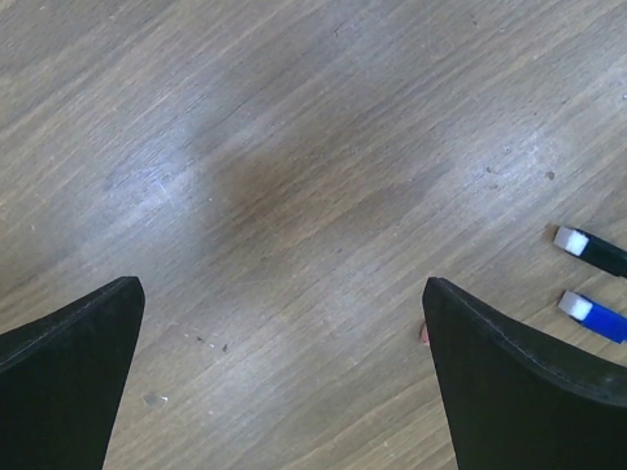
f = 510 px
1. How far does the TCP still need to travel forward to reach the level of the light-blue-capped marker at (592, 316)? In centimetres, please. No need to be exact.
approx. 3 centimetres
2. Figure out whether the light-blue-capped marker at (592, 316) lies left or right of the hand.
right
